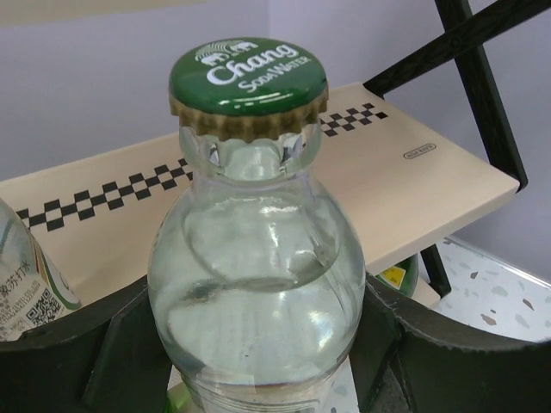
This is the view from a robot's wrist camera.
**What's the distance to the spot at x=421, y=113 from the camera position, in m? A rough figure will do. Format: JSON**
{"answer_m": 0.53}

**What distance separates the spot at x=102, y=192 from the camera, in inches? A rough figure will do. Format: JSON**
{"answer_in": 12}

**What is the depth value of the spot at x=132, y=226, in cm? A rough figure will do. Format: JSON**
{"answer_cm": 28}

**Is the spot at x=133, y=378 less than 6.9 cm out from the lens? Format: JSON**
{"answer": false}

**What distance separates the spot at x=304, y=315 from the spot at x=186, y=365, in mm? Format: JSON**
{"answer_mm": 33}

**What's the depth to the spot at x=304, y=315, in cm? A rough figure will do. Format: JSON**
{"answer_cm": 8}

